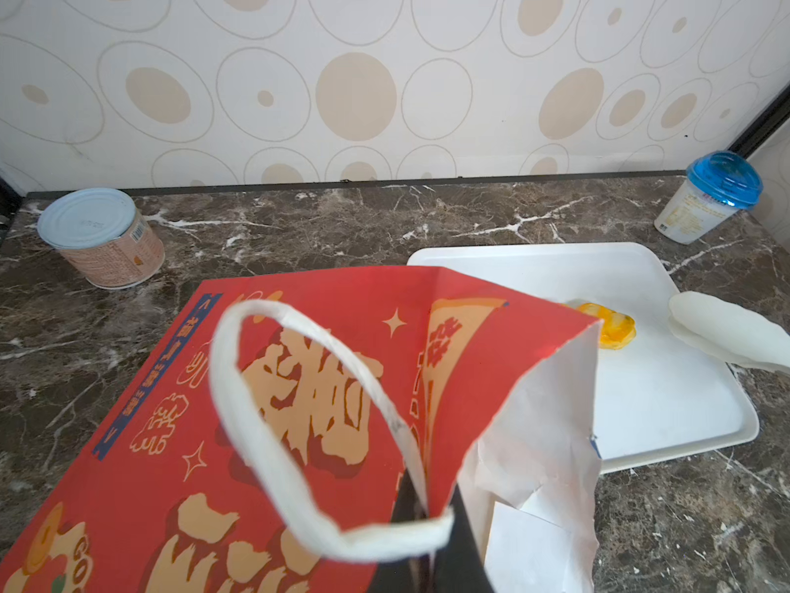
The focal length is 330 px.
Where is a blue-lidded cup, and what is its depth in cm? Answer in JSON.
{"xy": [722, 188], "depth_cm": 45.9}
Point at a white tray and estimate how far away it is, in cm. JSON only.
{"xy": [673, 402], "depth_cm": 38.3}
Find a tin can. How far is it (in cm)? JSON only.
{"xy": [93, 227], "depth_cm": 31.4}
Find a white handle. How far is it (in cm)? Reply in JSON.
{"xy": [403, 540], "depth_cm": 6.6}
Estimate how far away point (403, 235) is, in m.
0.454
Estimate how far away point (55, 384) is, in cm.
29.6
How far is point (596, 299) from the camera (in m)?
0.446
